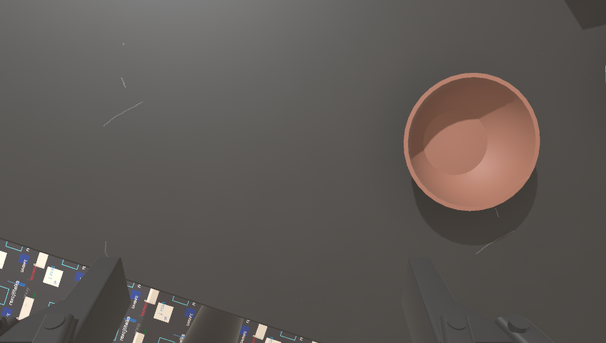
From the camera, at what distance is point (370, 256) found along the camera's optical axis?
34.4cm

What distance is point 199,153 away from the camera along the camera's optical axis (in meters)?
0.335

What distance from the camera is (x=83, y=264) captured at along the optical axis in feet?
1.109

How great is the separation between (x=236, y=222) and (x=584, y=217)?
0.900ft

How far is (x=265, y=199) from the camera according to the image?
33.9 centimetres

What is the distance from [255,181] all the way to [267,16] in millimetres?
125

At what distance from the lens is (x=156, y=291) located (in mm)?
1296

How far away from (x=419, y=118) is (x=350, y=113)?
51mm

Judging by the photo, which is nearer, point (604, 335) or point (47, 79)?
point (47, 79)

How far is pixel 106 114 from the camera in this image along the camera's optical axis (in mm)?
331

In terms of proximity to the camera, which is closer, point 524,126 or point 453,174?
point 524,126

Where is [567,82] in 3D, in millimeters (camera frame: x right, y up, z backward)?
(205, 69, -340)

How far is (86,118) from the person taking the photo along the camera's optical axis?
0.331 m

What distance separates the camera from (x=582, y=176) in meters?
0.345

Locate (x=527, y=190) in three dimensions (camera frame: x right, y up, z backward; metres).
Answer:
(0.177, -0.015, -0.344)

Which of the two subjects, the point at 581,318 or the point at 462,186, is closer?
the point at 462,186

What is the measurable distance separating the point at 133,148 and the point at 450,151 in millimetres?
242
